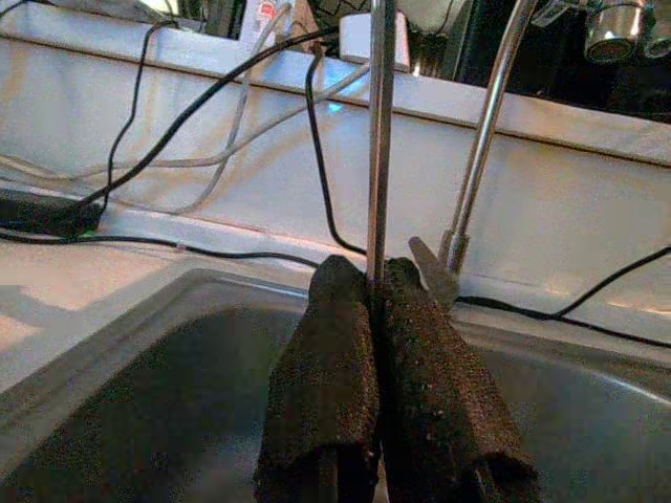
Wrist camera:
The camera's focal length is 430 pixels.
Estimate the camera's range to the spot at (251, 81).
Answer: approx. 43.9 cm
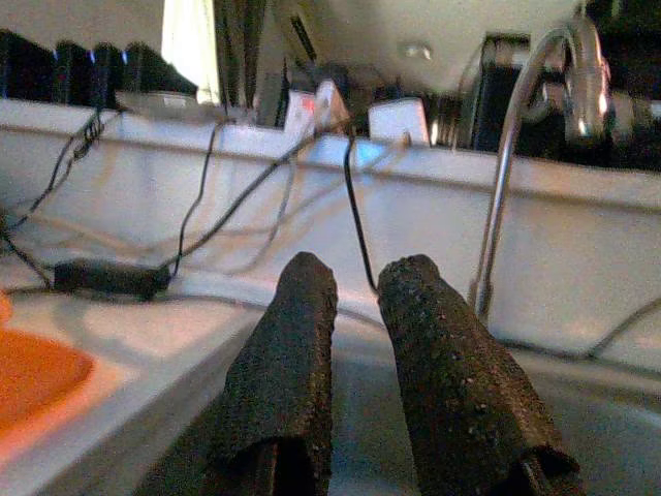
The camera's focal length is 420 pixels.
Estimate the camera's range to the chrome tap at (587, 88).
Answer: approx. 27.2 cm
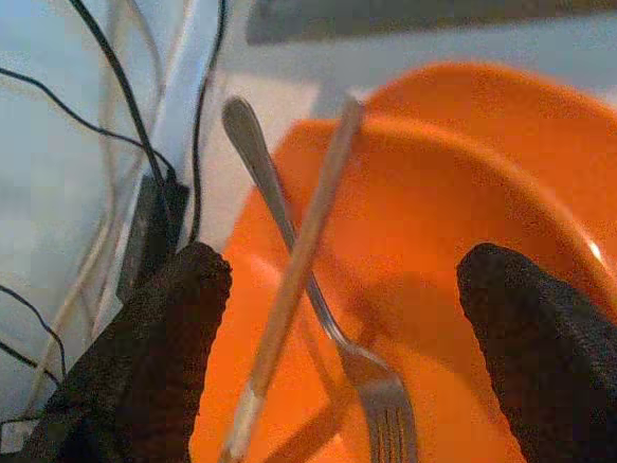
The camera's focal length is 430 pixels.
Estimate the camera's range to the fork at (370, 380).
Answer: approx. 19.5 cm
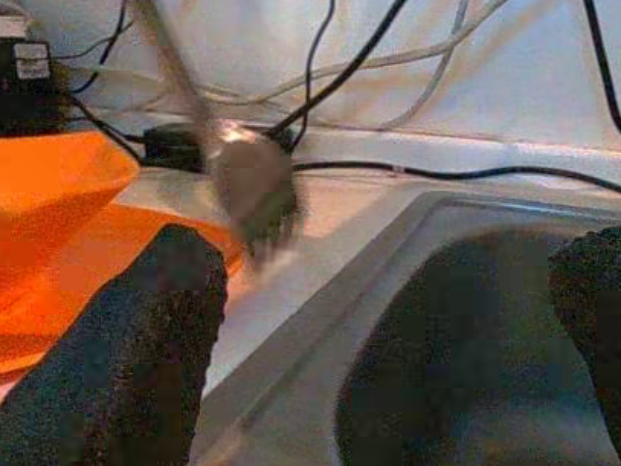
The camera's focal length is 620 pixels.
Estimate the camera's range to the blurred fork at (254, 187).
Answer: approx. 19.6 cm
